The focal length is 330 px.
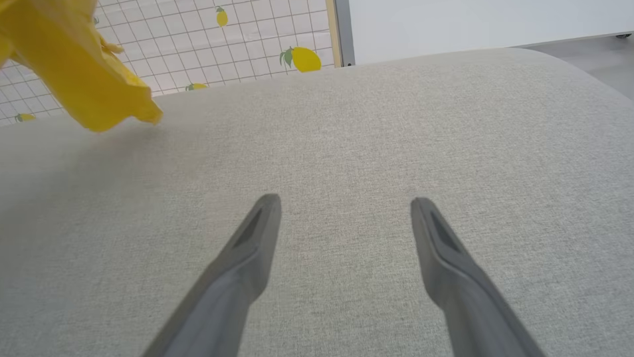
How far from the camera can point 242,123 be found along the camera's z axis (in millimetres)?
381

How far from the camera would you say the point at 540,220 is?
0.23m

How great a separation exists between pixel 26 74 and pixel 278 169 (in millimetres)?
1082

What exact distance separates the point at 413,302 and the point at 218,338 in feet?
0.55

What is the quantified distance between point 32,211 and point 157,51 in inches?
29.98

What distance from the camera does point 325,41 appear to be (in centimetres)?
93.2

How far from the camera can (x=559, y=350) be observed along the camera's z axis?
175 millimetres

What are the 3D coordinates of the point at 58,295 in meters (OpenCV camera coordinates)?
(-0.190, 0.086, 0.246)

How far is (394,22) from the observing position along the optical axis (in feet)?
3.50

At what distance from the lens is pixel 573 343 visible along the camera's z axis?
0.18 m

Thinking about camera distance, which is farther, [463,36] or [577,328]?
[463,36]

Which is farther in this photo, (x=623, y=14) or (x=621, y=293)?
(x=623, y=14)

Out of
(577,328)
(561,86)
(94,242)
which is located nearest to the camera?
(577,328)

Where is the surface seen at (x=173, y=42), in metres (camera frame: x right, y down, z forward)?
(-0.401, -0.381, 0.930)

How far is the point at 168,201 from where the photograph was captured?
29.6 cm

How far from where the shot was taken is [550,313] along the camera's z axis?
7.38 inches

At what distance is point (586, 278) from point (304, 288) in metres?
0.18

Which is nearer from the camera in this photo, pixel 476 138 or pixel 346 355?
pixel 346 355

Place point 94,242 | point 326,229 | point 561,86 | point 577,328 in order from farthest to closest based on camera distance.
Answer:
1. point 561,86
2. point 94,242
3. point 326,229
4. point 577,328

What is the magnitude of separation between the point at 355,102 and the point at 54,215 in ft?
1.05

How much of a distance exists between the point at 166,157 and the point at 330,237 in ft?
0.68

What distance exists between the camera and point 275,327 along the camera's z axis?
0.21 metres

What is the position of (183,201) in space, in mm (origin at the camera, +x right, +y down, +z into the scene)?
(-116, 20, 293)
